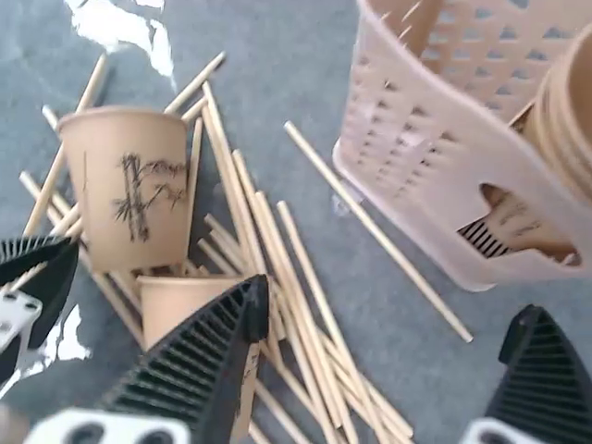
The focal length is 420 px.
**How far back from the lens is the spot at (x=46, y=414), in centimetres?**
Around 27.2 cm.

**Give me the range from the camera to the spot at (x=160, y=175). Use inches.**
Looks like 9.5 in.

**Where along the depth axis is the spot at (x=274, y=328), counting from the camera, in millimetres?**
Somewhere near 277 mm.

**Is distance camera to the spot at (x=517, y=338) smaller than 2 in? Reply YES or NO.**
NO

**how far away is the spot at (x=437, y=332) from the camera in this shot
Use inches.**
The camera is 10.8 in from the spot at (x=437, y=332).

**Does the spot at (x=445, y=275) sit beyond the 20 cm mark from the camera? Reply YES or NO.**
YES

